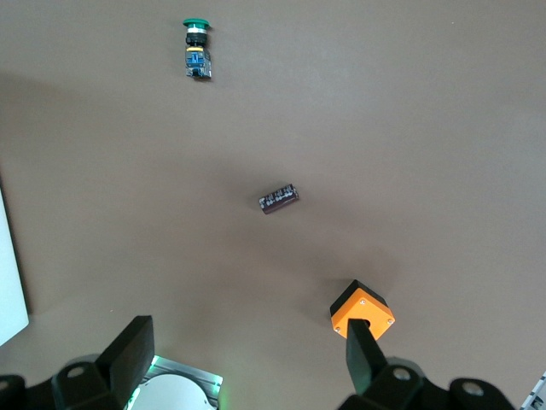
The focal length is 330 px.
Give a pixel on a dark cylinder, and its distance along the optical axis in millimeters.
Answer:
[279, 198], 537 millimeters

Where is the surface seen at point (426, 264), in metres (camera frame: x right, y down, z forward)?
(0.267, 0.102, 0.579)

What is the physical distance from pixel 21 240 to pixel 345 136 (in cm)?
61.6

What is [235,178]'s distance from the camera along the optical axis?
557 mm

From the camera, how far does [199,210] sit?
0.576 metres

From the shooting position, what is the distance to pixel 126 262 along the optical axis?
610 millimetres

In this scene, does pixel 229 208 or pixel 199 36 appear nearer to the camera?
pixel 199 36

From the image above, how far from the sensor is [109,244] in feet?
1.977

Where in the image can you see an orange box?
[363, 314]

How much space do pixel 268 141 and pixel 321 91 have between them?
113 millimetres

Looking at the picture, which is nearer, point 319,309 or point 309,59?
point 309,59

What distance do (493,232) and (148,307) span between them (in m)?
0.637

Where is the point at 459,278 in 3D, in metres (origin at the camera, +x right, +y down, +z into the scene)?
(0.327, 0.127, 0.582)

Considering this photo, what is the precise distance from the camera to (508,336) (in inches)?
23.89

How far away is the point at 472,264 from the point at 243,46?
52.9 cm

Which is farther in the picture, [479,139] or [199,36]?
[479,139]

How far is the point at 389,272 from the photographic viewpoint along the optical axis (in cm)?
58.7

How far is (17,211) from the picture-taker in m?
0.595

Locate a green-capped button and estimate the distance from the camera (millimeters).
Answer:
(196, 51), 475 millimeters

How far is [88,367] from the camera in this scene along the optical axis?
0.109 m
